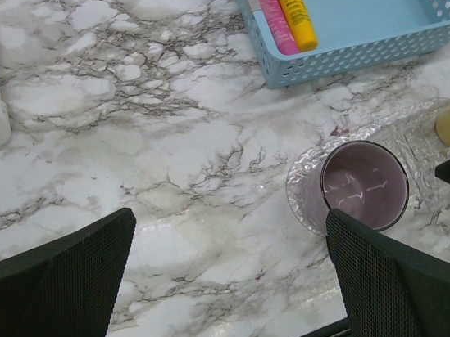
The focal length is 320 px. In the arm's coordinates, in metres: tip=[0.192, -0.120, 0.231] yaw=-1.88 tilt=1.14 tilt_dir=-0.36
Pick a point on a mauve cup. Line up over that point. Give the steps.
Mauve cup: at (363, 184)
Spot straight below the gripper: (215, 243)
Offset right in the picture ≈ 0.169 m
Offset up in the picture ≈ 0.067 m
Picture right, in the arm's axes = (cos(yaw), sin(yaw)) = (cos(-1.88), sin(-1.88)) = (-0.304, -0.953)
Picture up, in the arm's axes = (-sin(yaw), cos(yaw)) = (0.953, -0.304)
Move = offset right × picture right + offset up × picture up = 0.169 × (-0.304, -0.953) + 0.067 × (0.953, -0.304) = (0.012, -0.181) m
Goal = tip + move = (0.192, -0.120) + (0.012, -0.181) = (0.204, -0.301) m
Length of the move = √(0.012² + (-0.181)²) = 0.181 m
Already lined up (within 0.02 m)? 0.181 ≥ 0.02, so no
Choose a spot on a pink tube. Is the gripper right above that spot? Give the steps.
Pink tube: at (275, 18)
Spot straight below the gripper: (215, 243)
Offset right in the picture ≈ 0.068 m
Offset up in the picture ≈ 0.282 m
Picture right, in the arm's axes = (cos(yaw), sin(yaw)) = (cos(-1.88), sin(-1.88)) = (-0.304, -0.953)
Picture up, in the arm's axes = (-sin(yaw), cos(yaw)) = (0.953, -0.304)
Move = offset right × picture right + offset up × picture up = 0.068 × (-0.304, -0.953) + 0.282 × (0.953, -0.304) = (0.248, -0.151) m
Goal = tip + move = (0.192, -0.120) + (0.248, -0.151) = (0.440, -0.271) m
Length of the move = √(0.248² + (-0.151)²) = 0.290 m
Lined up (within 0.02 m)? 0.290 ≥ 0.02, so no
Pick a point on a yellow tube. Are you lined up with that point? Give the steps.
Yellow tube: at (294, 11)
Spot straight below the gripper: (215, 243)
Offset right in the picture ≈ 0.094 m
Offset up in the picture ≈ 0.291 m
Picture right, in the arm's axes = (cos(yaw), sin(yaw)) = (cos(-1.88), sin(-1.88)) = (-0.304, -0.953)
Picture up, in the arm's axes = (-sin(yaw), cos(yaw)) = (0.953, -0.304)
Move = offset right × picture right + offset up × picture up = 0.094 × (-0.304, -0.953) + 0.291 × (0.953, -0.304) = (0.249, -0.178) m
Goal = tip + move = (0.192, -0.120) + (0.249, -0.178) = (0.441, -0.298) m
Length of the move = √(0.249² + (-0.178)²) = 0.306 m
Lined up (within 0.02 m)? 0.306 ≥ 0.02, so no
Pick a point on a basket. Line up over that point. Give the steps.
Basket: at (373, 24)
Spot straight below the gripper: (215, 243)
Offset right in the picture ≈ 0.216 m
Offset up in the picture ≈ 0.305 m
Picture right, in the arm's axes = (cos(yaw), sin(yaw)) = (cos(-1.88), sin(-1.88)) = (-0.304, -0.953)
Picture up, in the arm's axes = (-sin(yaw), cos(yaw)) = (0.953, -0.304)
Move = offset right × picture right + offset up × picture up = 0.216 × (-0.304, -0.953) + 0.305 × (0.953, -0.304) = (0.225, -0.299) m
Goal = tip + move = (0.192, -0.120) + (0.225, -0.299) = (0.417, -0.419) m
Length of the move = √(0.225² + (-0.299)²) = 0.374 m
Already lined up (within 0.02 m)? 0.374 ≥ 0.02, so no
